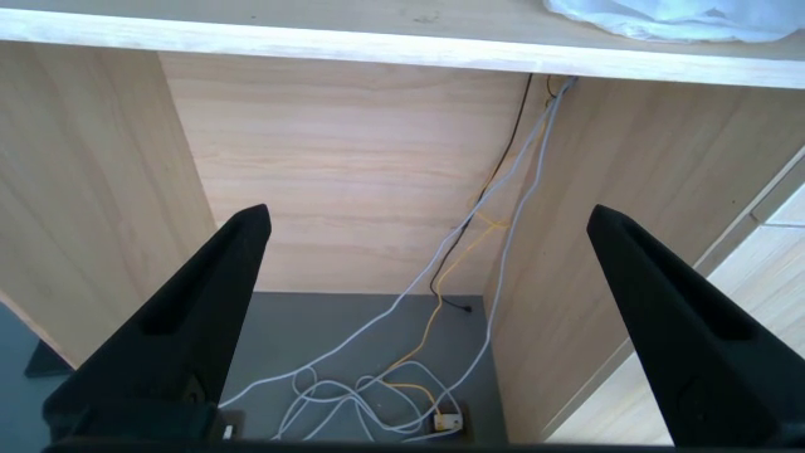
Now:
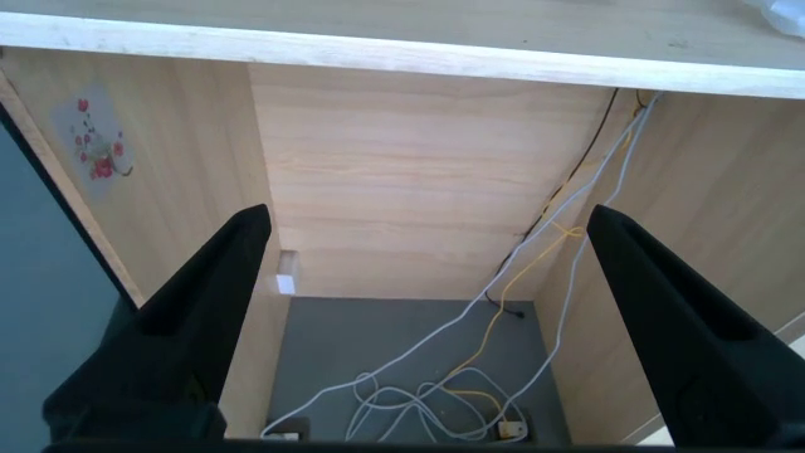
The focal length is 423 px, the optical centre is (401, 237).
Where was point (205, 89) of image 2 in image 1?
[91, 79]
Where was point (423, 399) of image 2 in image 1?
[360, 392]
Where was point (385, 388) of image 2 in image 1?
[324, 381]
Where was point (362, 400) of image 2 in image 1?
[299, 393]
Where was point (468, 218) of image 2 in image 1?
[402, 211]
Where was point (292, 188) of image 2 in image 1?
[223, 181]
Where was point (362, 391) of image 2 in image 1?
[300, 385]
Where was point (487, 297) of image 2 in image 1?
[432, 291]
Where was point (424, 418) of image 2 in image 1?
[360, 411]
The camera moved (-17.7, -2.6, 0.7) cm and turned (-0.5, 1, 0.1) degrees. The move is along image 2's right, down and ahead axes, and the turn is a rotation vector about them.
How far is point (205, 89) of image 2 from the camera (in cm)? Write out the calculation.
Match in image 1: (91, 79)
Lens distortion: small
With the camera's turn undone = (91, 79) rotated by (0.5, -1, -0.1) degrees = (78, 73)
Parallax in x = 78 - 205 = -127 px
Pixels from centre = 78 - 401 = -323 px
Depth = (focal length * move right - pixels from centre * move ahead) / parallax = (423 * (-17.7) - (-323) * 0.7) / (-127) = (-7487.1 - (-226.1)) / (-127) = -7261 / (-127) = 57.2 cm
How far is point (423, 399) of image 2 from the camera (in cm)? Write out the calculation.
Match in image 1: (360, 392)
Lens distortion: small
With the camera's turn undone = (360, 392) rotated by (0.5, -1, -0.1) degrees = (353, 388)
Parallax in x = 353 - 423 = -70 px
Pixels from centre = 353 - 401 = -48 px
Depth = (focal length * move right - pixels from centre * move ahead) / parallax = (423 * (-17.7) - (-48) * 0.7) / (-70) = (-7487.1 - (-33.6)) / (-70) = -7453.5 / (-70) = 106.5 cm
